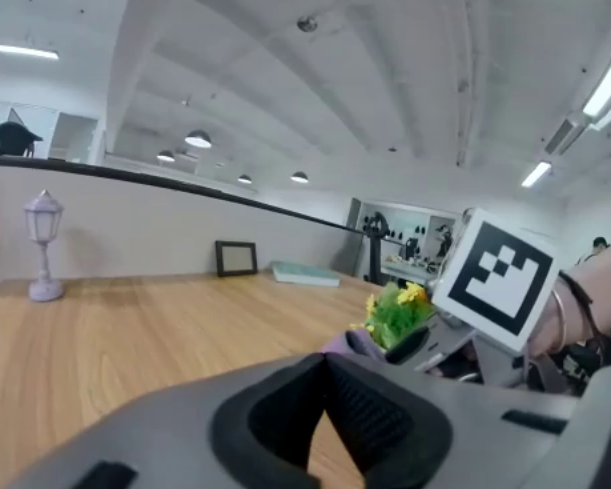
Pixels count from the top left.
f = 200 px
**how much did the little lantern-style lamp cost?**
Can't tell its price from the photo.

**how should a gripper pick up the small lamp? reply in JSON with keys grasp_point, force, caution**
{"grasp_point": "the slim post below the lantern head", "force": "gentle", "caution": "keep it upright and don't squeeze the lantern head"}

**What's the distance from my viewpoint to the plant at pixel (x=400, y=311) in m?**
Depth: 0.24 metres.

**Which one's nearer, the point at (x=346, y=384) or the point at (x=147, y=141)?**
The point at (x=346, y=384) sits closer.

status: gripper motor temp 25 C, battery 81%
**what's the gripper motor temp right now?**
25 C

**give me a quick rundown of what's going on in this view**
A wooden tabletop with a few decorative items on it sits in front of a low pale partition, in a bright white room with ceiling lights. Dark gripper fingers are in the foreground, and at the right there's another device with a black and white square marker next to someone's arm.

